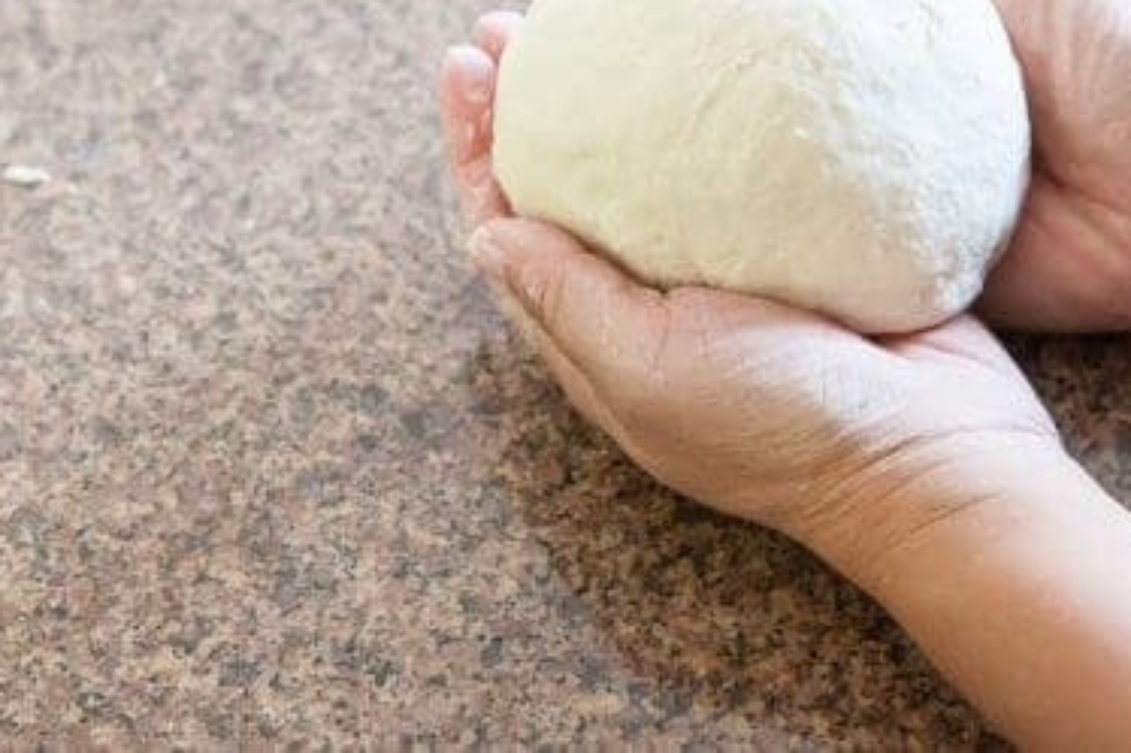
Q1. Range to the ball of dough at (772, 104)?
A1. 0.804 metres

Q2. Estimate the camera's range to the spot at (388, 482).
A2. 0.860 metres

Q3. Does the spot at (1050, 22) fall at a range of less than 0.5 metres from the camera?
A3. No

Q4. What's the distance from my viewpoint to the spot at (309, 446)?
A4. 0.868 metres

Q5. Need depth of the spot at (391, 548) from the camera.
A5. 0.843 metres

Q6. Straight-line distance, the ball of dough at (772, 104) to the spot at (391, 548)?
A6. 0.169 metres

